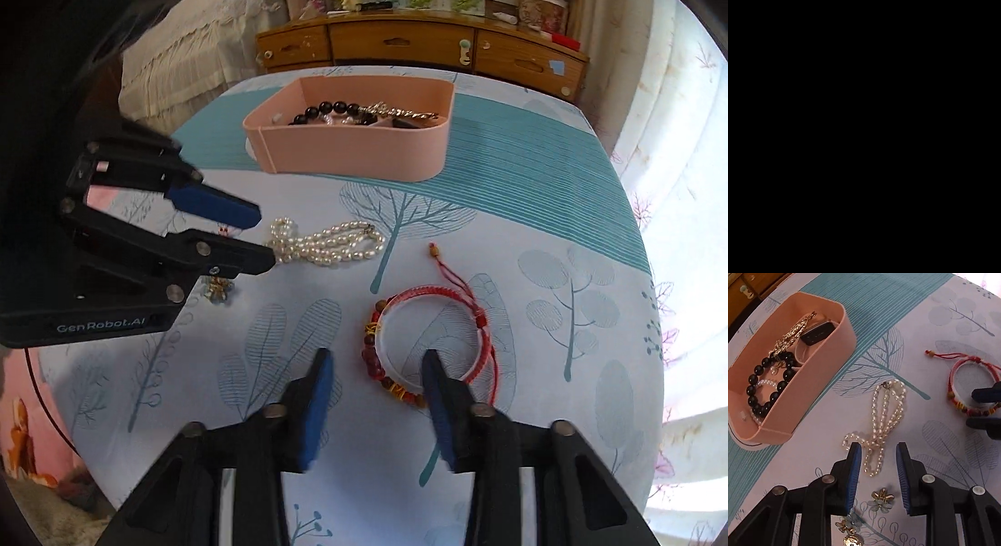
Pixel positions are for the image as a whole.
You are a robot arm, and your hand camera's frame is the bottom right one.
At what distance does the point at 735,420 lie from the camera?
6.05 inches

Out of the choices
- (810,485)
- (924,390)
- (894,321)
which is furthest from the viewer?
(894,321)

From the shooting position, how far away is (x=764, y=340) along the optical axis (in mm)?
201

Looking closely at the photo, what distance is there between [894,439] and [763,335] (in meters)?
0.223

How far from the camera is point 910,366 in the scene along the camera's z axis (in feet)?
0.547

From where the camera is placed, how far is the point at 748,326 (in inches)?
11.06

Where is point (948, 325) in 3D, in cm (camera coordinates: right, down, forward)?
(10.0, -10.1, 16.6)

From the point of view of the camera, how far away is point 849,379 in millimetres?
181

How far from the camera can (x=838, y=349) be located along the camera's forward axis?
0.531 ft

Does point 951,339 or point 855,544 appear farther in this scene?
point 951,339

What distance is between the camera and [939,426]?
0.146m

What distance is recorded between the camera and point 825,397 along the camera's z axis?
18.3 cm

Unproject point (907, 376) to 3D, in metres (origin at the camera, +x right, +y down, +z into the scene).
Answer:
(0.043, -0.033, 0.165)

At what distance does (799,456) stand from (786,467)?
0.025 meters

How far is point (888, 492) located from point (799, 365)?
17.5 centimetres

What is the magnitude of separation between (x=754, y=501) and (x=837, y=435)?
17.3 cm

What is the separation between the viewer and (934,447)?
0.469 ft

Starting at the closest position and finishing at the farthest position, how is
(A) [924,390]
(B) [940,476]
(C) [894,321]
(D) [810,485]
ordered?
1. (D) [810,485]
2. (B) [940,476]
3. (A) [924,390]
4. (C) [894,321]

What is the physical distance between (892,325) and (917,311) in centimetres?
4.1

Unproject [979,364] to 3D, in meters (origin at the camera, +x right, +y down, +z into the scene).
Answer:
(0.124, -0.048, 0.146)

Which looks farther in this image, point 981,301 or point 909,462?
point 981,301

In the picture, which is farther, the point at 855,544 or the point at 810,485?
the point at 855,544

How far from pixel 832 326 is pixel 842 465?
160 mm
